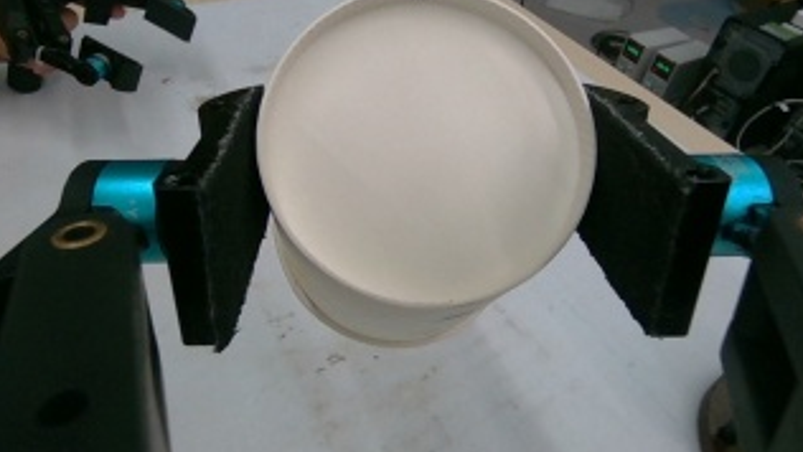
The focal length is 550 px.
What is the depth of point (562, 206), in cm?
9.2
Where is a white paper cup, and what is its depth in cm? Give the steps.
Pixel: (428, 125)
Edges: (324, 16), (507, 290)
Apparent size = √((507 - 324)² + (290 - 16)²) = 329 px
Real size ≈ 5.7 cm
Depth = focal length · real size / apparent size = 550 · 5.7 / 329 = 9.5 cm
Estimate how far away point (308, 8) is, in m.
0.576
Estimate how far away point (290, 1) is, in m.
0.586
